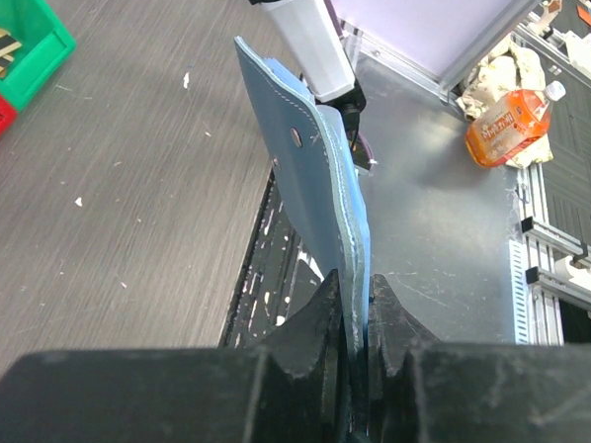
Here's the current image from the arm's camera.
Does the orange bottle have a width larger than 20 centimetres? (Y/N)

N

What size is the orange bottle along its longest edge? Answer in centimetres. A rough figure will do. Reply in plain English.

Physically, the orange bottle is about 20 centimetres in length.

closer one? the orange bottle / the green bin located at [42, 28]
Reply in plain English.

Between the orange bottle and the green bin located at [42, 28], the one that comes first in depth is the green bin.

